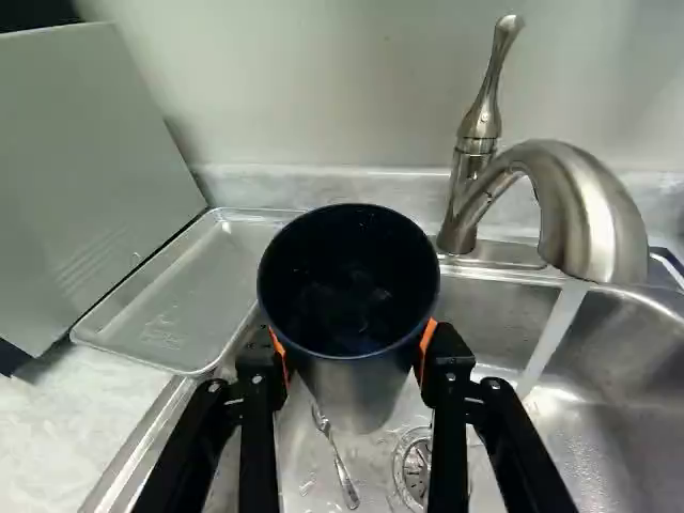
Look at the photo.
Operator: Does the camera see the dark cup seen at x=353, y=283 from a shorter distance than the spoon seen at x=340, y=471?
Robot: Yes.
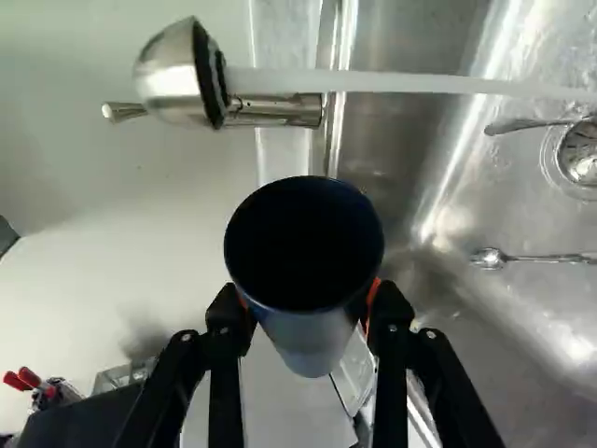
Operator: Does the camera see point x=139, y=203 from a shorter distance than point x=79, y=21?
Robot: No.
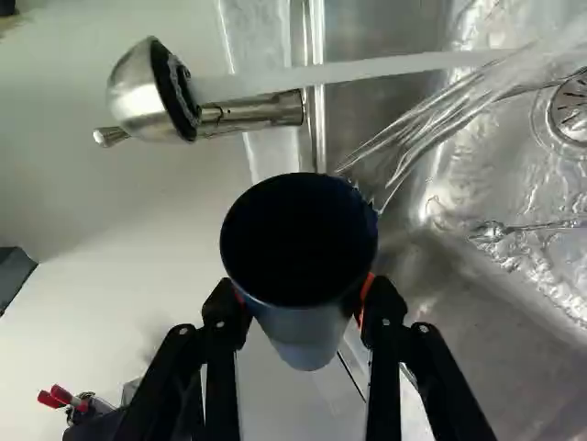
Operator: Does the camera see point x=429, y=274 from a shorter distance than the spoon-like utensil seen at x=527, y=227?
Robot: No.
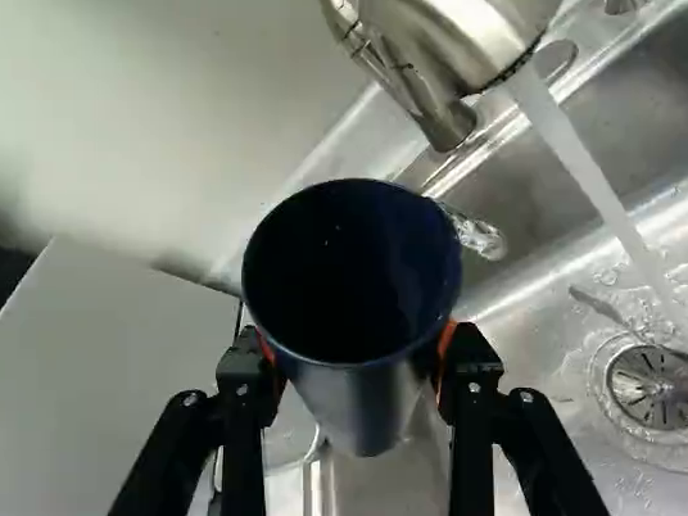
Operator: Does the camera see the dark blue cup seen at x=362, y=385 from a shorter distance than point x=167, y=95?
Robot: Yes.
